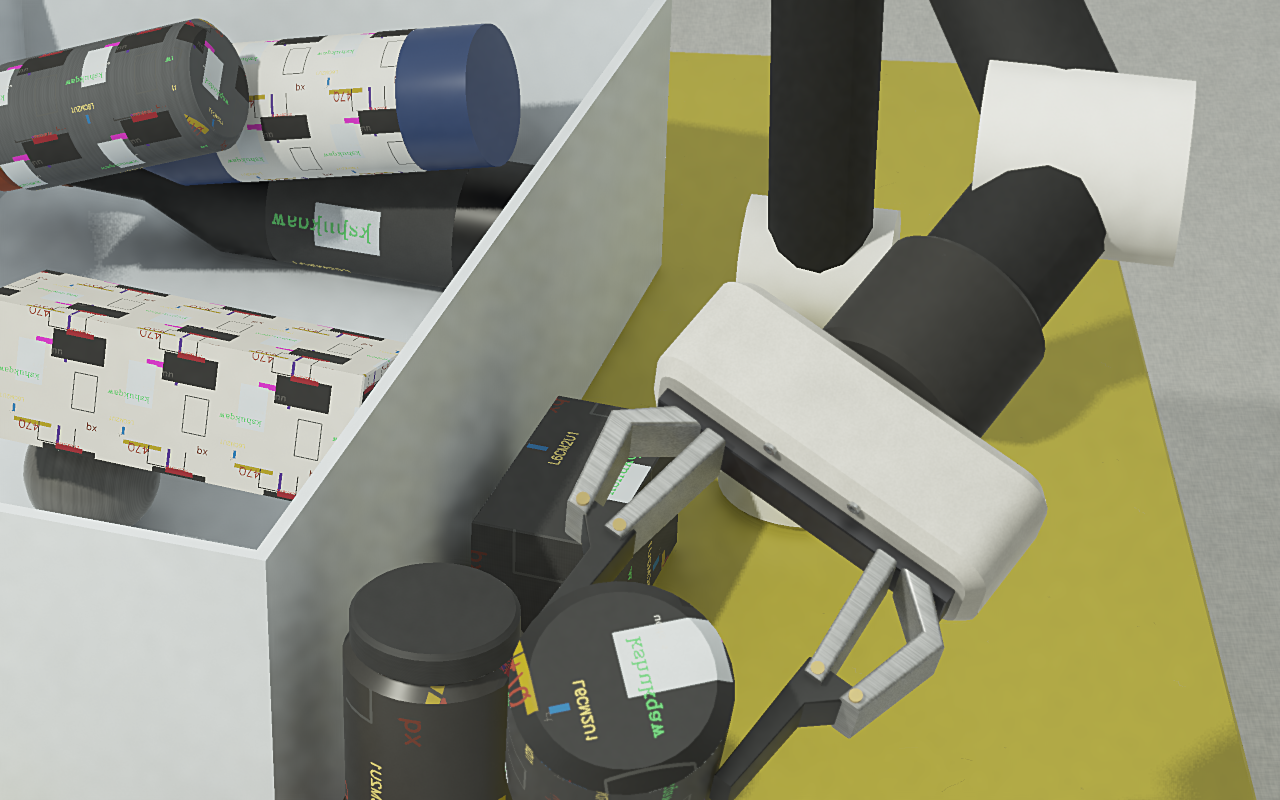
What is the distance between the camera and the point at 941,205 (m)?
1.78 m.
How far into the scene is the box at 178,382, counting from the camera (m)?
1.31 m.
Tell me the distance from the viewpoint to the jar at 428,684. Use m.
1.12 m.
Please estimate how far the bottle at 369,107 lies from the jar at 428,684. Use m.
0.49 m.
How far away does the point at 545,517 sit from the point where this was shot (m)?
1.33 m.
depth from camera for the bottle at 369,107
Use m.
1.53 m.
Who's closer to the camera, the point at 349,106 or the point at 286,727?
The point at 286,727.
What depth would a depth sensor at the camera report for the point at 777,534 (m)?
1.46 m.
